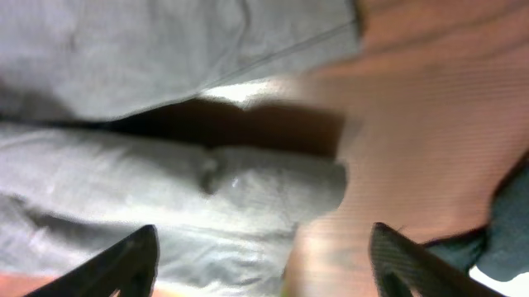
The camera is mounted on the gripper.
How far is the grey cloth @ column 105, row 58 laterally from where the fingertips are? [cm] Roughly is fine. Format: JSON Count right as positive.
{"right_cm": -11}

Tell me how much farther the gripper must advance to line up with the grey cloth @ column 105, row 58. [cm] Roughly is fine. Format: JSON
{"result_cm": 12}

